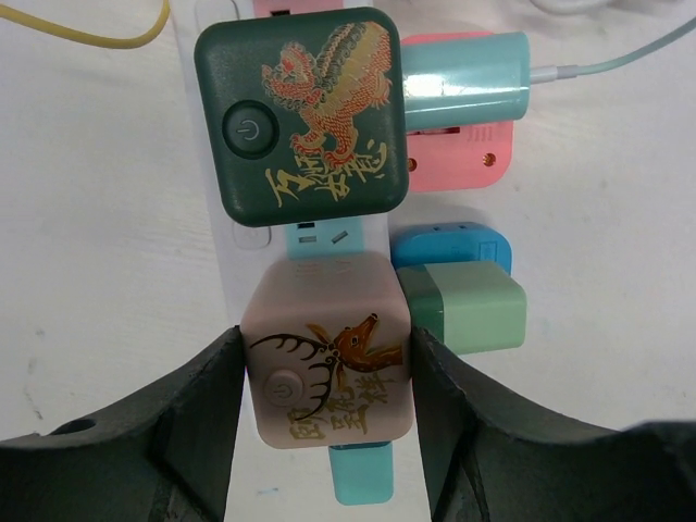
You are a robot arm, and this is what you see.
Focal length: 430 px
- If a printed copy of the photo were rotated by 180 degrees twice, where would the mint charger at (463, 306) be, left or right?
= right
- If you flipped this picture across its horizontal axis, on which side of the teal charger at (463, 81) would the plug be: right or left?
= left
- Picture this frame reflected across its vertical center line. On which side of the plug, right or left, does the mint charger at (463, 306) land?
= left
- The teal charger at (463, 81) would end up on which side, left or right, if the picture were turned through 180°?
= left
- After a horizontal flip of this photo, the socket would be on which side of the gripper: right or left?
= right
